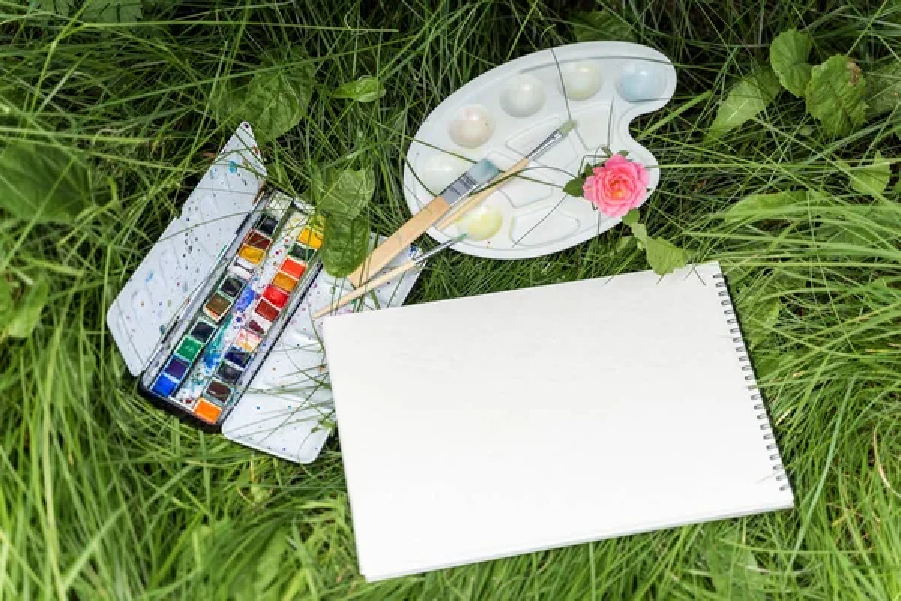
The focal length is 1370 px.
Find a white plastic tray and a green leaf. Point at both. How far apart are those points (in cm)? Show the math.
White plastic tray: at (527, 123), depth ~ 99.7 cm
Green leaf: at (269, 95), depth ~ 96.5 cm
Difference across the image ~ 18.4 cm
Depth difference = 99.7 - 96.5 = 3.2 cm
Straight-line distance = sqrt(difference across the image**2 + depth difference**2) = sqrt(18.4**2 + 3.2**2) = 18.7 cm
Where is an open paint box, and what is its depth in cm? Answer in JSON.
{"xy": [239, 313], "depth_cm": 97.5}
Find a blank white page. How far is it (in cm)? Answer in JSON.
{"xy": [548, 421], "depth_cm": 95.1}
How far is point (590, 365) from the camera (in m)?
0.96
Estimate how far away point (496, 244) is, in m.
0.99
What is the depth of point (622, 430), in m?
0.95
